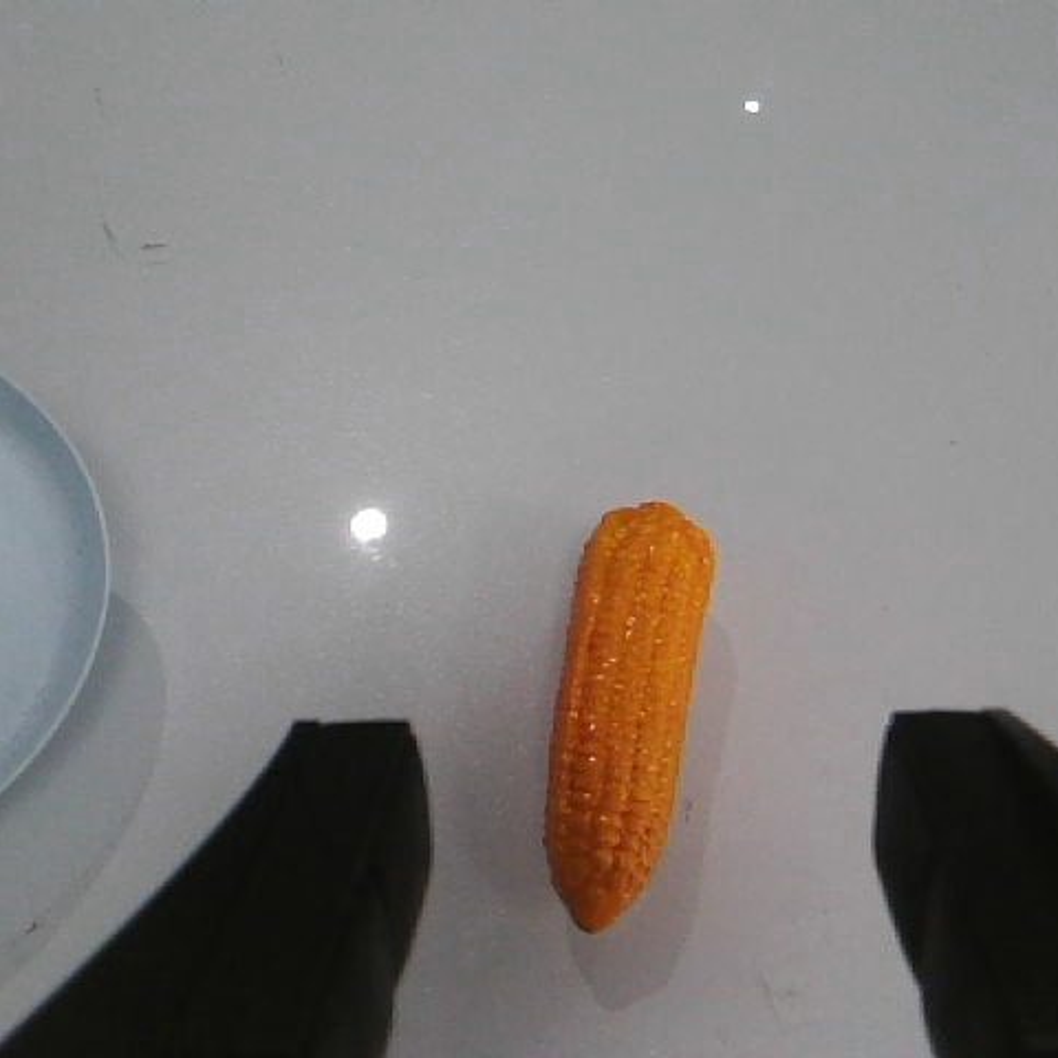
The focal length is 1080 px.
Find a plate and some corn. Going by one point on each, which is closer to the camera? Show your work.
Plate: pixel (18, 541), depth ≈ 39.6 cm
Corn: pixel (649, 560), depth ≈ 35.6 cm
Comparison: 35.6 < 39.6
Closer to the camera: corn
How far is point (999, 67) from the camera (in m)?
0.574
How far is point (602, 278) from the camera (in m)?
0.480
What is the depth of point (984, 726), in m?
0.107
